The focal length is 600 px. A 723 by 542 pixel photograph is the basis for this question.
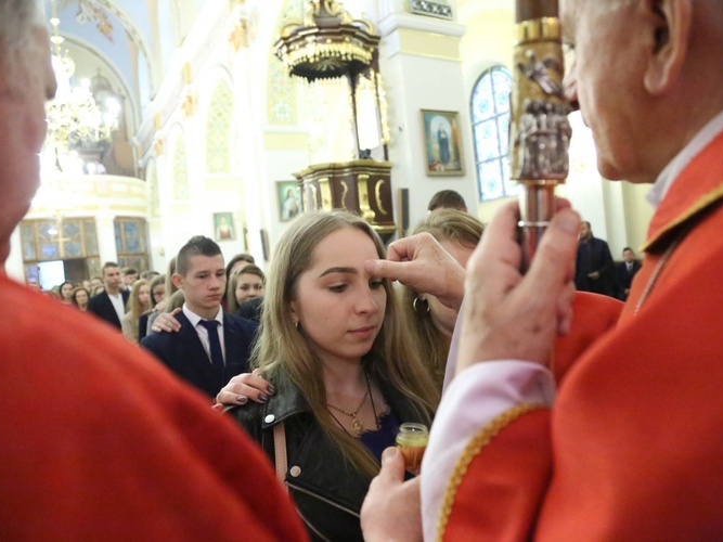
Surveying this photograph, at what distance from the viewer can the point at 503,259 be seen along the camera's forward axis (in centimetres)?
75

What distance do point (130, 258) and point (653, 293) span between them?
2478 cm

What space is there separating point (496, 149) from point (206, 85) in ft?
20.7

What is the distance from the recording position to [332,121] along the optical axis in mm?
13760

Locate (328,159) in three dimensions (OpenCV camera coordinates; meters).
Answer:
(-0.74, -2.53, 13.60)

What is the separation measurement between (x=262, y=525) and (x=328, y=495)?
95cm

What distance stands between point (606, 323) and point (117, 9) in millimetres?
20831

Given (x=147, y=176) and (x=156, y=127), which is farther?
(x=147, y=176)

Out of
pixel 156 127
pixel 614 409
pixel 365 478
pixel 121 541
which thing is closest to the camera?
pixel 121 541

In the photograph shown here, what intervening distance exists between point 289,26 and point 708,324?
7.41 meters

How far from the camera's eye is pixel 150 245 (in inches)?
939

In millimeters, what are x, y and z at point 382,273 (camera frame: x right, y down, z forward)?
(60, 8, 1748)

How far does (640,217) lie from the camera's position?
917 cm

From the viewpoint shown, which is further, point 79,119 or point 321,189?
point 79,119

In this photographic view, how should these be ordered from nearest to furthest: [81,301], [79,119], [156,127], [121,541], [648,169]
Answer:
[121,541] → [648,169] → [81,301] → [79,119] → [156,127]

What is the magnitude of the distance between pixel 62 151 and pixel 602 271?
10.5 m

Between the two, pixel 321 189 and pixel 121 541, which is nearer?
pixel 121 541

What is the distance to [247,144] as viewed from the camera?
10.4 metres

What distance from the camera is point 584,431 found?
63 centimetres

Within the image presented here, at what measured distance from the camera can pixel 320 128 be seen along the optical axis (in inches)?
520

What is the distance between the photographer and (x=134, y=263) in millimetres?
23696

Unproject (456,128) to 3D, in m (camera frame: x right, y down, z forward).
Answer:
(1.18, -1.76, 7.36)

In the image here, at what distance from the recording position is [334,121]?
13.7m
